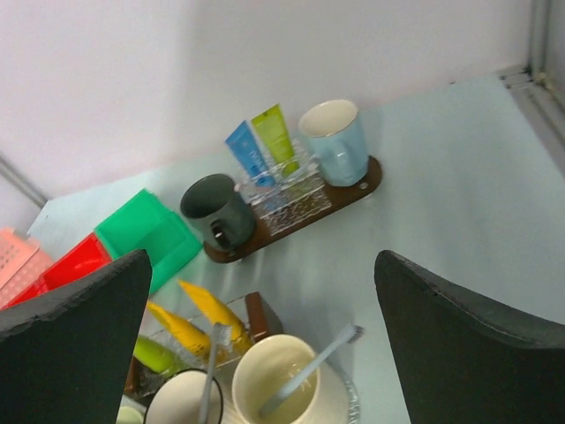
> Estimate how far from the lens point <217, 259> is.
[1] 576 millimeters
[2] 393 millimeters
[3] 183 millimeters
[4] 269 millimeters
1
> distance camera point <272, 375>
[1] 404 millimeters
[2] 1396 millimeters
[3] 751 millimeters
1
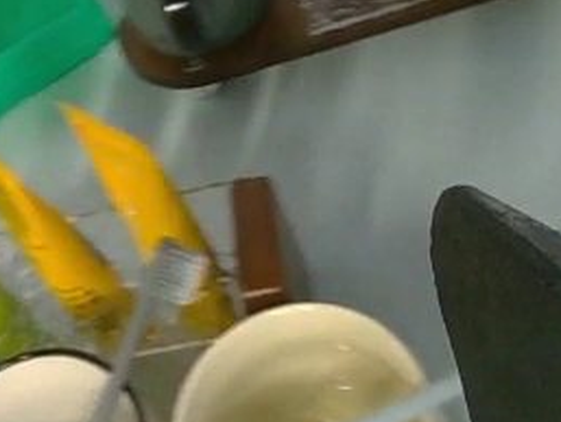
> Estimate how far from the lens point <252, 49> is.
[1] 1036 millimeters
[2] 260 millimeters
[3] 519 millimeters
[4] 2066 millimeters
3
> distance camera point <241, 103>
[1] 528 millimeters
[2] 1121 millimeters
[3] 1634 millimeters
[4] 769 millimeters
1
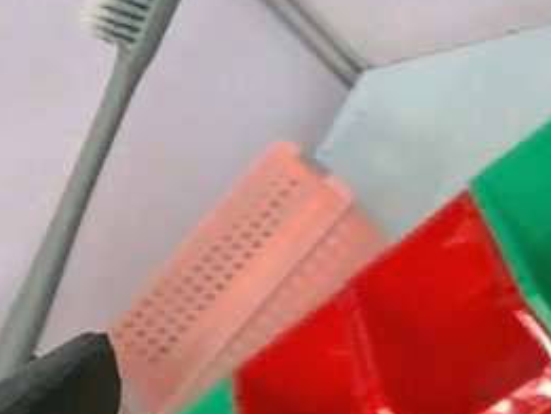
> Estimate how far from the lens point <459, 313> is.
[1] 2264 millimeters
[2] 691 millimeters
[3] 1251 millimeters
2
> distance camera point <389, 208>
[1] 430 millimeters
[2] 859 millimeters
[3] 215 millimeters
2
